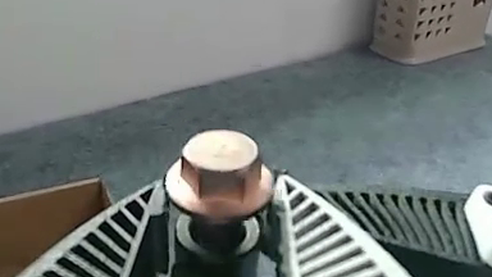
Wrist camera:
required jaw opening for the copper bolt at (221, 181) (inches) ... 0.7
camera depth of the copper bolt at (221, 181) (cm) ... 11.0
